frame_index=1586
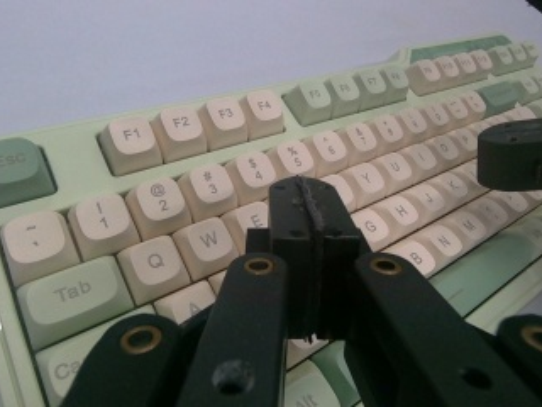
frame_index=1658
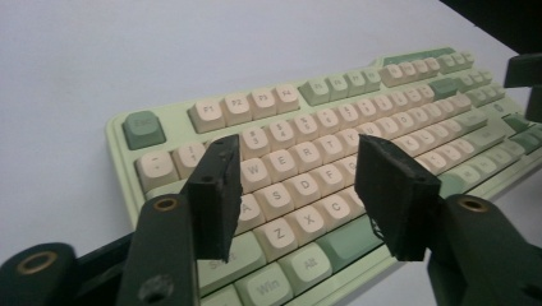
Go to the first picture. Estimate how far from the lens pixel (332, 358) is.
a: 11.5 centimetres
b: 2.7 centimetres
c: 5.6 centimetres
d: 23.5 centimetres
a
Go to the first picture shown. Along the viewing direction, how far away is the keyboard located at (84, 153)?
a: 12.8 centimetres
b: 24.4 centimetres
a
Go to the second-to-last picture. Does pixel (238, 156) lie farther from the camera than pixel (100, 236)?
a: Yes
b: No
a
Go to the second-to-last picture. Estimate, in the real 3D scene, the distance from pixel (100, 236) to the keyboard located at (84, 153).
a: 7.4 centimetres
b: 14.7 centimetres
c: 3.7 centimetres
c
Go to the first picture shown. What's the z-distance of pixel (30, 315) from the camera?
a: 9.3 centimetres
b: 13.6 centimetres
a
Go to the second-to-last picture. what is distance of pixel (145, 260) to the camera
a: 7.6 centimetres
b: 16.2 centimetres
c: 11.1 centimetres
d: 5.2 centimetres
c
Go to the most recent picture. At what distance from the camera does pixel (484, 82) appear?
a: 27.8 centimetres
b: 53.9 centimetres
a
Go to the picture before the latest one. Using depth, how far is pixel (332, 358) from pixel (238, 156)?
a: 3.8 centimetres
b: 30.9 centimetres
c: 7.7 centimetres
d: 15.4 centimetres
c
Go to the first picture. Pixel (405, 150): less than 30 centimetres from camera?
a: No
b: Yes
b
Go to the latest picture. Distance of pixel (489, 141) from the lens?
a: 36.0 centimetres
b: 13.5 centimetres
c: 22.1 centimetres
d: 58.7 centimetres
c
